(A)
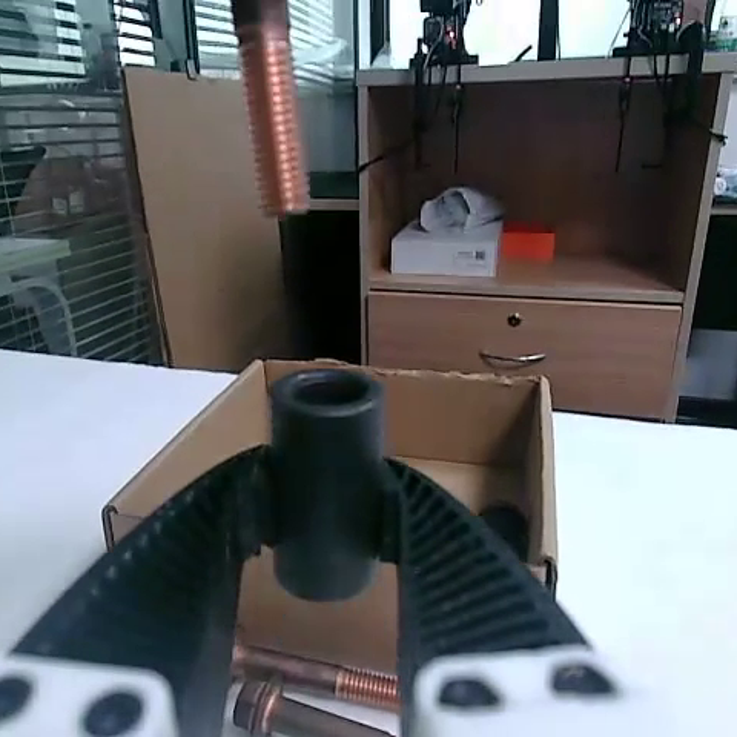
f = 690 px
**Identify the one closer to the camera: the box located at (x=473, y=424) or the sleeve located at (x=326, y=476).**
The sleeve.

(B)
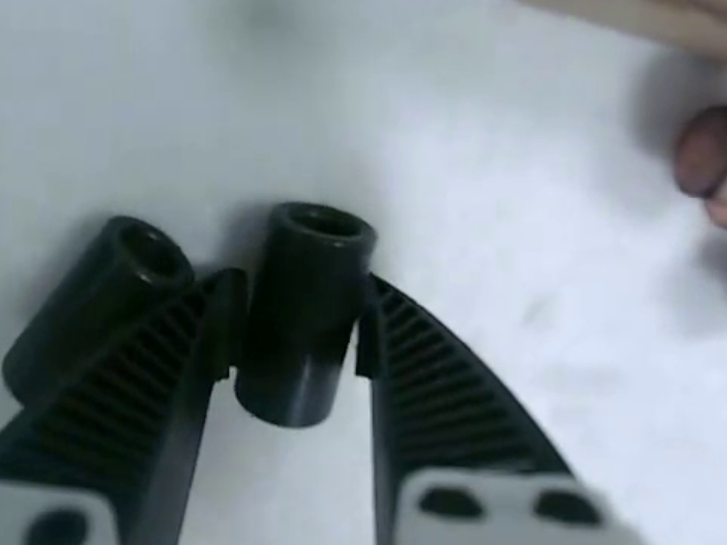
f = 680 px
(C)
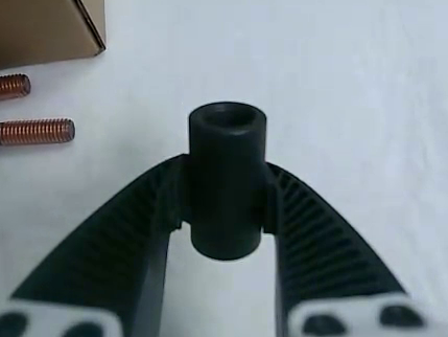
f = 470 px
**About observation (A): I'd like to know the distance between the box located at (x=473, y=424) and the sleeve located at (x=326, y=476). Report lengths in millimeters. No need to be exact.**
229 mm.

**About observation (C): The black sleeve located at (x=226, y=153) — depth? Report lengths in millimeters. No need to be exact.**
111 mm.

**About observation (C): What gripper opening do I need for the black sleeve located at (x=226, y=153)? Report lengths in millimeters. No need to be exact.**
24 mm.

